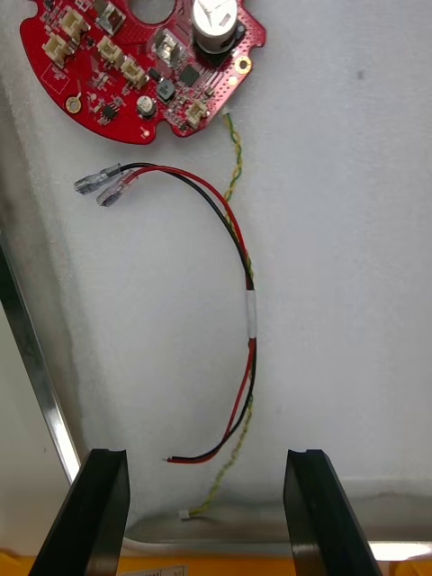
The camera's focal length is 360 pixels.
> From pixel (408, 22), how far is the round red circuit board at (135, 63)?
4.1 inches
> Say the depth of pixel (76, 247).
6.8 inches
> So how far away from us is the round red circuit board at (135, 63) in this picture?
5.3 inches
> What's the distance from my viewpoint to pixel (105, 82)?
5.4 inches
